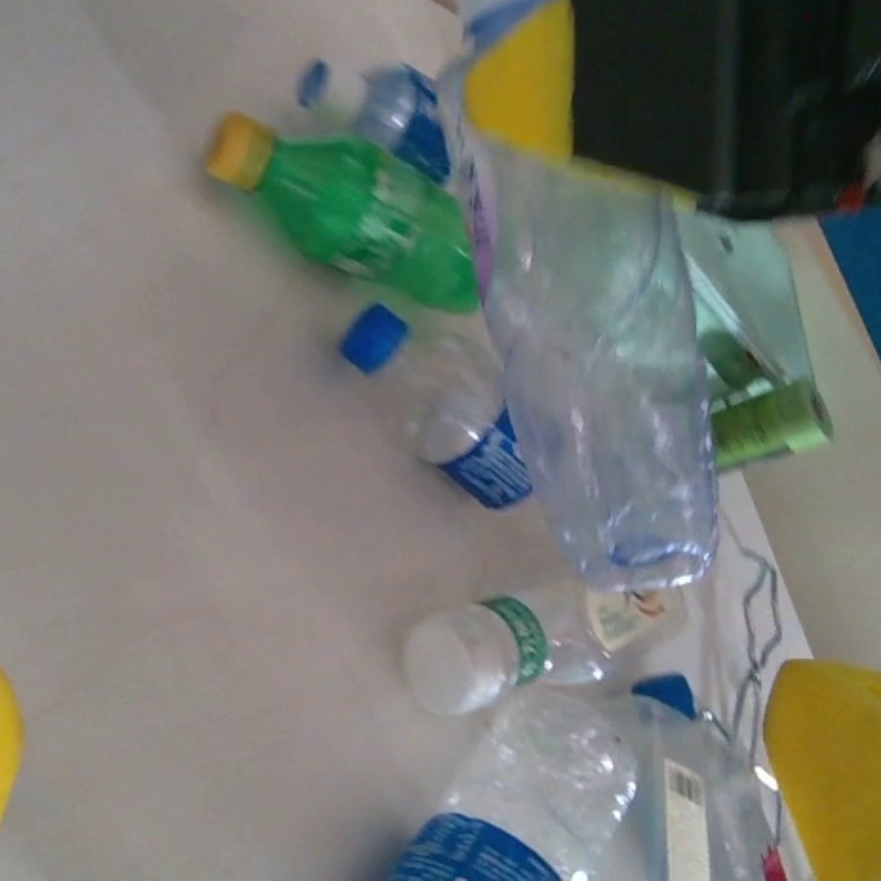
**Question:** Which way — right or left — should the gripper move to back off from the blue-capped bottle at (438,377)?
A. left
B. right
**Answer:** A. left

**Question:** Would a person carrying the green-labelled bottle at (362,214) over to the green label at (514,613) have to move it toward the right or the left side of the photo?
A. right
B. left
**Answer:** A. right

**Question:** If the green label is your reference, is the blue-capped bottle at (438,377) up or down in this image?
A. down
B. up
**Answer:** B. up

**Question:** The green-labelled bottle at (362,214) stays where it is. Does the blue-capped bottle at (438,377) need to move up or down in the image to get there?
A. down
B. up
**Answer:** B. up

**Question:** Does a 10 cm forward stroke of the gripper carry the fingertips past the blue-capped bottle at (438,377)?
A. No
B. Yes
**Answer:** A. No

